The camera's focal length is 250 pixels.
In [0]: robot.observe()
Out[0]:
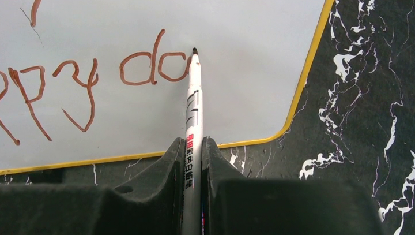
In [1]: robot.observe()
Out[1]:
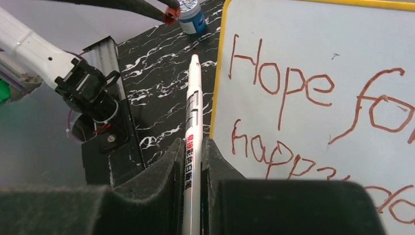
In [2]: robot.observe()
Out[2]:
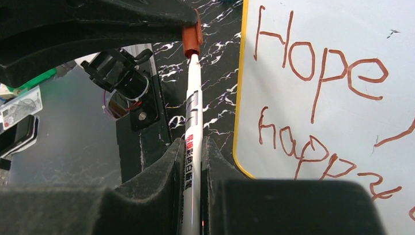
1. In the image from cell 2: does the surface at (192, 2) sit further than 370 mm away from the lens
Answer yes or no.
yes
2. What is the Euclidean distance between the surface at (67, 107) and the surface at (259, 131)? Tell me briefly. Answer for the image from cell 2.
Close to 592 mm.
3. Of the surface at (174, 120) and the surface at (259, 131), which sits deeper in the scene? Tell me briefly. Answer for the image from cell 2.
That's the surface at (174, 120).
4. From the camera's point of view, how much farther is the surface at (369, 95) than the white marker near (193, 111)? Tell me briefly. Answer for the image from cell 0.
181 mm.
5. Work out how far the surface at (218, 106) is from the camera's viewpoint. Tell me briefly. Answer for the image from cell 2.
Around 465 mm.
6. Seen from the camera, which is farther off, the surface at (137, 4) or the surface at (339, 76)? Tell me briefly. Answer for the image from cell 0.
Farther: the surface at (339, 76)
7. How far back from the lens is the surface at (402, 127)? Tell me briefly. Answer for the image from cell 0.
326 mm or so.
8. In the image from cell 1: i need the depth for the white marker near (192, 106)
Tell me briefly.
151 mm or so.
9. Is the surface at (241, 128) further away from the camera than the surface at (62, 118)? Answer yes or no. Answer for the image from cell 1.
no
